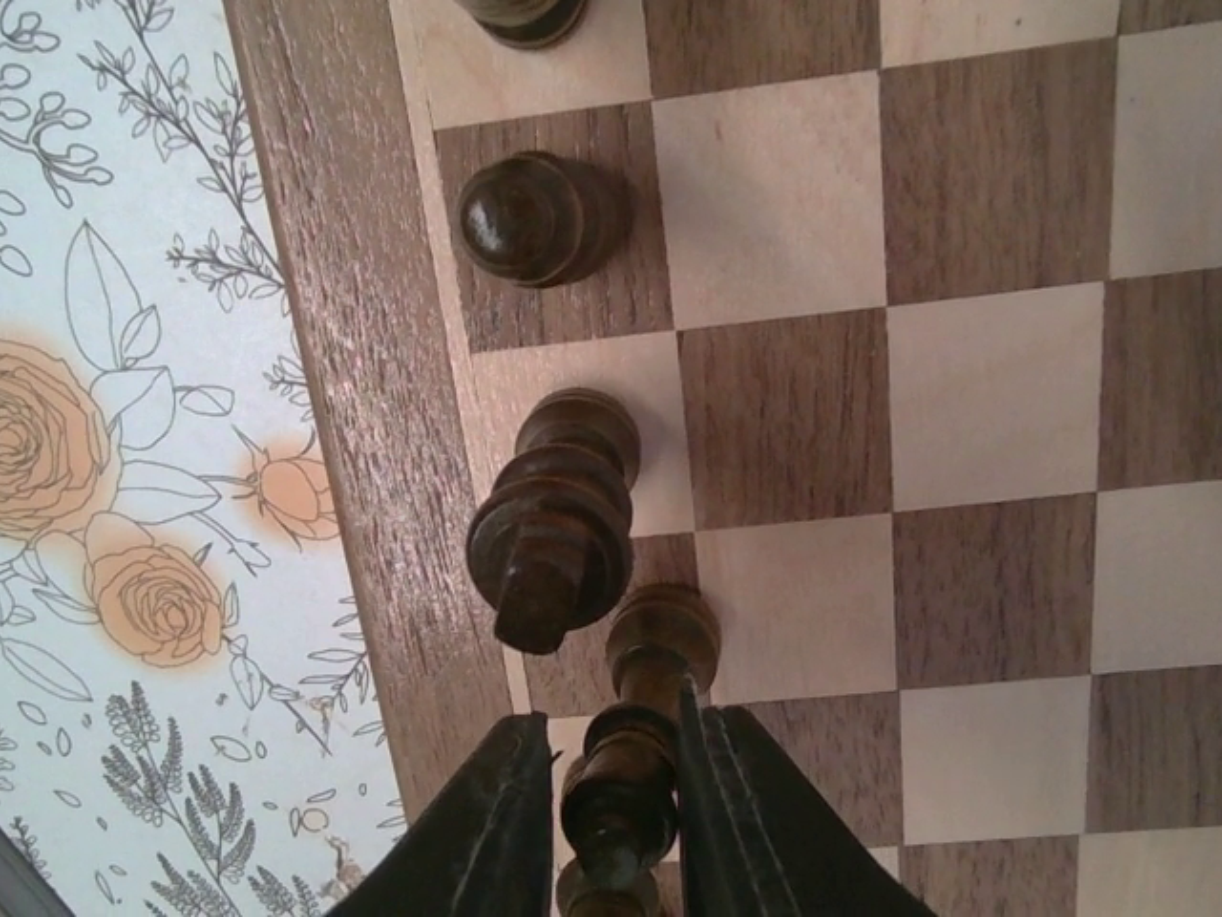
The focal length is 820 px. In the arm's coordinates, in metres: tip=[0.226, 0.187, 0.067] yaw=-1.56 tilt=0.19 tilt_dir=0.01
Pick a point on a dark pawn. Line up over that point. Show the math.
Dark pawn: pixel (541, 211)
Going straight down, the gripper lands at: (631, 757)
Gap right in the image ≈ -0.007 m
Gap up in the image ≈ 0.060 m
Image right, in the arm's axes = (cos(yaw), sin(yaw)) = (cos(-1.56), sin(-1.56)) = (0.011, -1.000)
Image up, in the arm's axes = (-sin(yaw), cos(yaw)) = (1.000, 0.011)
Move = gap right × image right + gap up × image up = -0.007 × (0.011, -1.000) + 0.060 × (1.000, 0.011) = (0.060, 0.008) m
New position = tip + move = (0.226, 0.187) + (0.060, 0.008) = (0.286, 0.195) m
Distance to move = √(0.060² + 0.008²) = 0.061 m
Lined up to begin with (within 0.02 m)? 0.061 ≥ 0.02, so no
